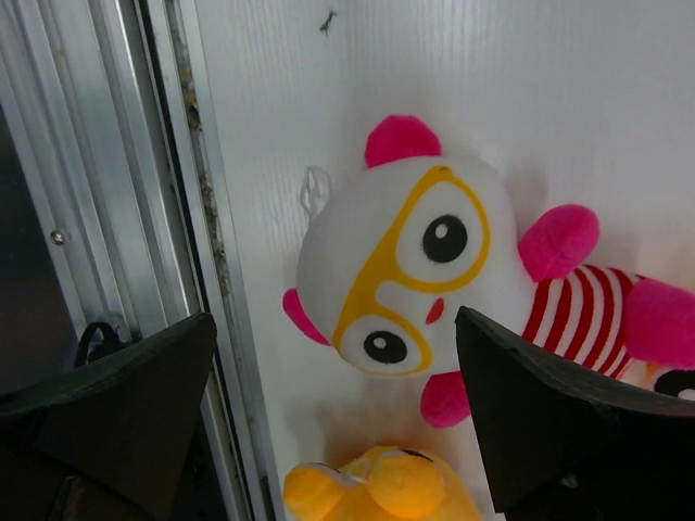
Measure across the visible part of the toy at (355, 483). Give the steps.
Real size ≈ 11.0 cm
Edge pixels: (285, 483), (463, 483)
Apparent size = 463 - 285 = 178 px
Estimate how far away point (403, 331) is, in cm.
19.4
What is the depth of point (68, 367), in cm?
32.3
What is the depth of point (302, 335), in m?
0.292
